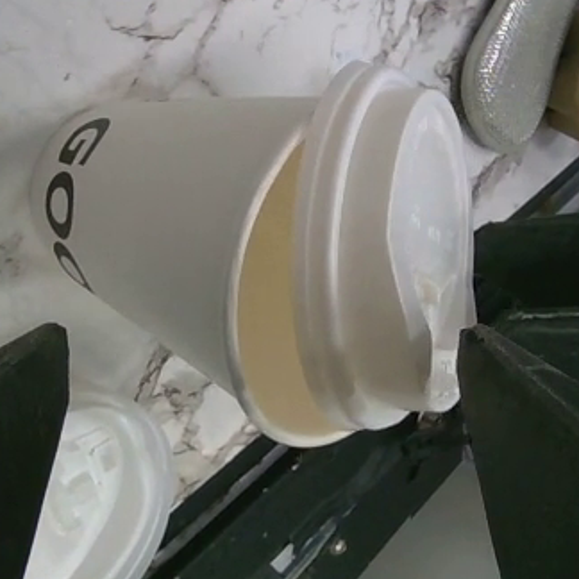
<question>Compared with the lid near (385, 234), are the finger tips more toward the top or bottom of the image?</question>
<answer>The finger tips are nearer the bottom of the image than the lid near (385, 234).</answer>
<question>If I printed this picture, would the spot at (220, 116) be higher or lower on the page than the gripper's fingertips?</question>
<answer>In the picture, the spot at (220, 116) appears higher than the gripper's fingertips.</answer>
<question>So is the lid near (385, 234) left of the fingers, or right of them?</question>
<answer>Right!</answer>
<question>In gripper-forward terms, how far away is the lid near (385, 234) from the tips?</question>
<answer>I'd say 10 millimeters.</answer>
